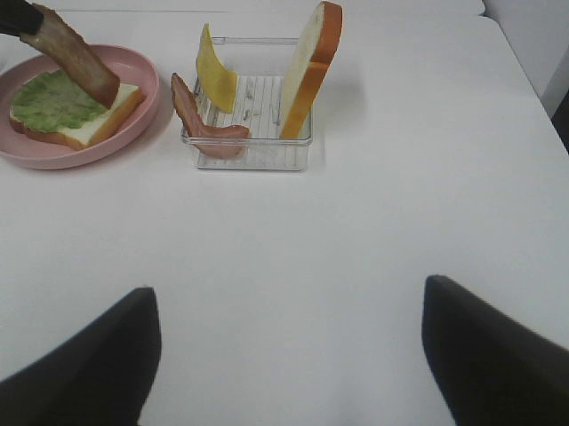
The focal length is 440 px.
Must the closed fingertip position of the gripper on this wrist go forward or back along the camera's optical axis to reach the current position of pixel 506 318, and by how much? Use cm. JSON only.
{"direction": "back", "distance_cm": 2.6}

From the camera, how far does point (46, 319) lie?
14.60 inches

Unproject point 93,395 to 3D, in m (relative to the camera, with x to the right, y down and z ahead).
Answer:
(-0.035, 0.036, 0.082)

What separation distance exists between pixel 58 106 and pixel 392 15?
0.482 metres

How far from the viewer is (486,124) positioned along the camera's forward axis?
0.516 metres

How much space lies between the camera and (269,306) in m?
0.374

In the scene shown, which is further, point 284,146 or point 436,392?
point 284,146

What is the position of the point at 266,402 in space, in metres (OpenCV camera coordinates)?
(-0.014, 0.150, 0.326)

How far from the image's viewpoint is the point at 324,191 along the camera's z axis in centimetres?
45.6

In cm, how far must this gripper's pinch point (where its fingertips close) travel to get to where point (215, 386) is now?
24.6

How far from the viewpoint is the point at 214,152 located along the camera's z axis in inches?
18.17

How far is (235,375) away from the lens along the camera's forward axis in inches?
13.33

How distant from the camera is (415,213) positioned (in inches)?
17.13

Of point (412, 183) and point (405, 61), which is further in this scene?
point (405, 61)

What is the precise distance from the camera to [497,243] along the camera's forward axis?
411mm

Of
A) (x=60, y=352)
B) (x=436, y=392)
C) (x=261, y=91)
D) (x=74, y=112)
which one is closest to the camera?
(x=60, y=352)

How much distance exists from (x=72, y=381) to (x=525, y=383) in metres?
0.075

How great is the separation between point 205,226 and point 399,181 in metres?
0.203

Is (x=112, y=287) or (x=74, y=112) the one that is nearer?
(x=112, y=287)

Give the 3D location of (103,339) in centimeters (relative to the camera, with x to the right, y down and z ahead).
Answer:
(-3.6, 2.8, 8.8)

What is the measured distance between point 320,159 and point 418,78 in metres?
0.194

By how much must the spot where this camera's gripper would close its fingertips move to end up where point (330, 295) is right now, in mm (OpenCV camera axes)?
(39, 53, 259)

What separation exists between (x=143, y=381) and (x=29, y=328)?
1.048 ft

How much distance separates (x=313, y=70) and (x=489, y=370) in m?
0.376

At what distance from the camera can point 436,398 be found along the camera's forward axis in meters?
0.326

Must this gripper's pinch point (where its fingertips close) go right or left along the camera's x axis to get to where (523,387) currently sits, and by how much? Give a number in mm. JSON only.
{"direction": "right", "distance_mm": 40}

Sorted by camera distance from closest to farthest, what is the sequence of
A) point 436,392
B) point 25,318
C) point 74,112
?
1. point 436,392
2. point 25,318
3. point 74,112
